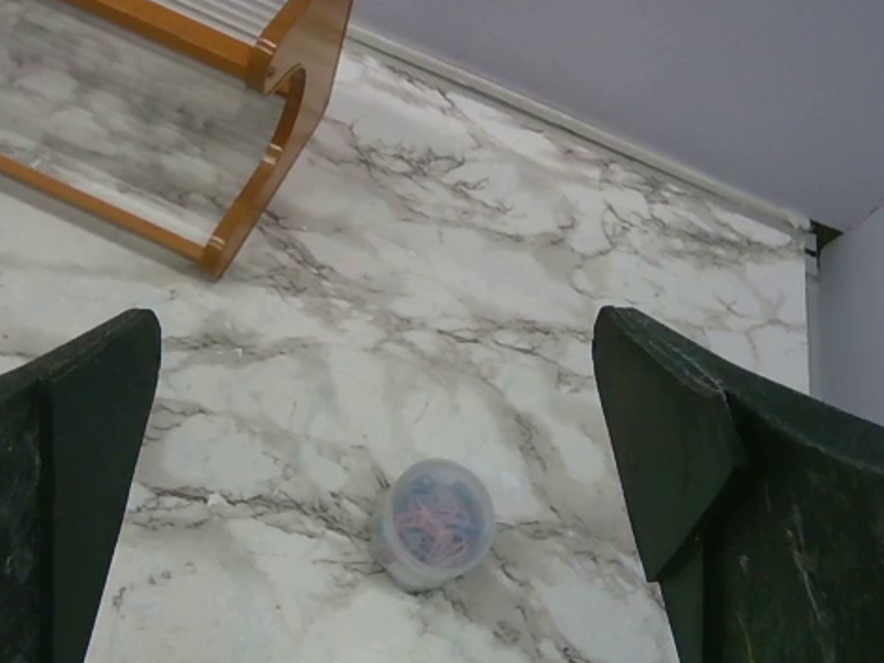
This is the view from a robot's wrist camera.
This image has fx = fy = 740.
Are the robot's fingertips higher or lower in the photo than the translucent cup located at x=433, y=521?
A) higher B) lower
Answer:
A
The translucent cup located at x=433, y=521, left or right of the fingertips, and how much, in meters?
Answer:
0.020 m to the right
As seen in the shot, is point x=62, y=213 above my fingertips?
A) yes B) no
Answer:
A
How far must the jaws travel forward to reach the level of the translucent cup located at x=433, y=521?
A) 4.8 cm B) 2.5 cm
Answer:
A
